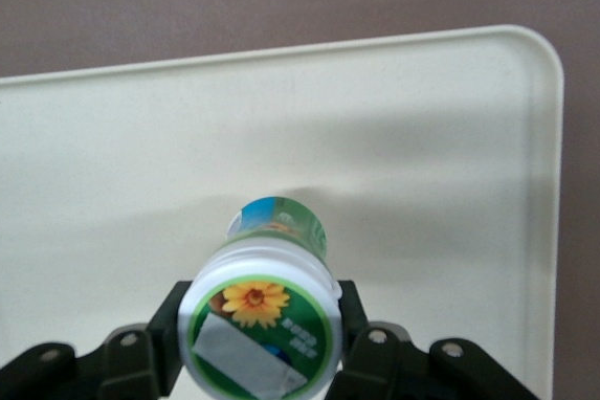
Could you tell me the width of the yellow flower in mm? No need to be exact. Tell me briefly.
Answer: About 18 mm.
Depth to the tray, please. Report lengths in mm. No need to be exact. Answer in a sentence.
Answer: I'd say 255 mm.
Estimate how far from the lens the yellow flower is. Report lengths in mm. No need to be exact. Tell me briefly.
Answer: About 124 mm.
